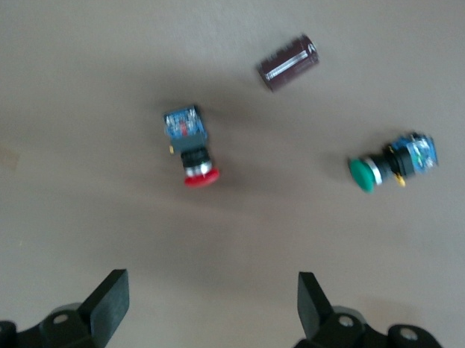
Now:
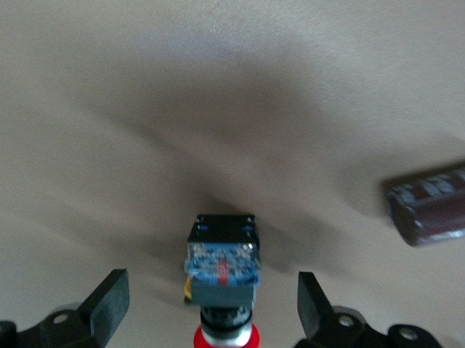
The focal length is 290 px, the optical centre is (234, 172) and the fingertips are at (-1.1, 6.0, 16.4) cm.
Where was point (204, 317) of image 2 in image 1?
[183, 161]
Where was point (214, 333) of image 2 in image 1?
[190, 168]
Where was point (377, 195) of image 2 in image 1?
[253, 74]
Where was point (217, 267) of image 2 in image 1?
[180, 126]
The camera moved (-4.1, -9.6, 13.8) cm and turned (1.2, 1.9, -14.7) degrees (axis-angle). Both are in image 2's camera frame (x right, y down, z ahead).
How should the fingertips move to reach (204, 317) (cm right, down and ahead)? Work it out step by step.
Match in image 1: (183, 161)
Lens distortion: small
With the camera's turn undone = (183, 161) rotated by (-1.2, -1.9, 14.7) degrees = (177, 153)
Disparity in y = 153 − 317 = -164 px
Pixels from centre = 153 − 172 = -19 px
Depth = (focal length × move down − pixels from centre × move ahead) / disparity = (290 × (-9.6) − (-19) × 13.8) / (-164) = (-2784 − (-262.2)) / (-164) = -2521.8 / (-164) = 15.4 cm
Right of the camera = (x − centre x) × depth / focal length = (204 − 234) × 15.4 / 290 = -1.6 cm
Down from the camera = (y − centre y) × depth / focal length = (317 − 172) × 15.4 / 290 = 7.7 cm
Offset = (right, down, depth) − fingertips = (-1.6, 7.7, 15.4) − (-1.1, 6.0, 16.4) = (-0.5, 1.7, -1.0) cm
If I closed now, would that point be between the fingertips? maybe
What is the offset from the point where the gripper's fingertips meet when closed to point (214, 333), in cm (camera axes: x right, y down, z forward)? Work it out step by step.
Match in image 1: (190, 168)
Lens distortion: small
With the camera's turn undone = (190, 168) rotated by (-1.2, -1.9, 14.7) degrees = (182, 162)
Disparity in y = 162 − 333 = -171 px
Pixels from centre = 162 − 172 = -10 px
Depth = (focal length × move down − pixels from centre × move ahead) / disparity = (290 × (-9.6) − (-10) × 13.8) / (-171) = (-2784 − (-138)) / (-171) = -2646 / (-171) = 15.5 cm
Right of the camera ≈ -1.1 cm
Down from the camera ≈ 8.8 cm
Offset = (right, down, depth) − fingertips = (-1.1, 8.8, 15.5) − (-1.1, 6.0, 16.4) = (0.0, 2.8, -0.9) cm
If I closed now, would that point be between the fingertips? no
